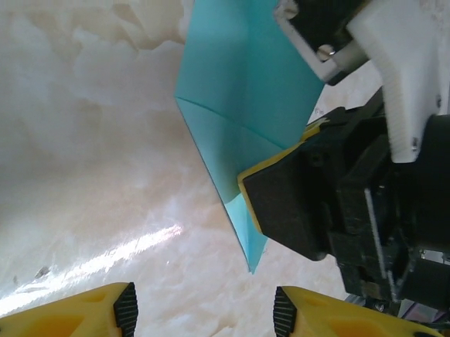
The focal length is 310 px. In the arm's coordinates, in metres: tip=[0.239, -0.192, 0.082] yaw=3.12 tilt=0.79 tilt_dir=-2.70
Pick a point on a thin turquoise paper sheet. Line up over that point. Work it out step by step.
Thin turquoise paper sheet: at (247, 94)
Going straight down, the gripper lands at: (105, 244)
Offset right in the picture ~ 0.094 m
Offset up in the picture ~ 0.080 m
Picture right, in the arm's axes = (cos(yaw), sin(yaw)) = (cos(3.12), sin(3.12)) = (-1.000, 0.022)
Picture up, in the arm's axes = (-sin(yaw), cos(yaw)) = (-0.022, -1.000)
Move = offset right * picture right + offset up * picture up = 0.094 * (-1.000, 0.022) + 0.080 * (-0.022, -1.000) = (-0.096, -0.078) m
Goal = tip + move = (0.239, -0.192) + (-0.096, -0.078) = (0.143, -0.270) m
Distance to move = sqrt((-0.096)**2 + (-0.078)**2) = 0.124 m
Lined up before moving (within 0.02 m)? 0.124 >= 0.02, so no
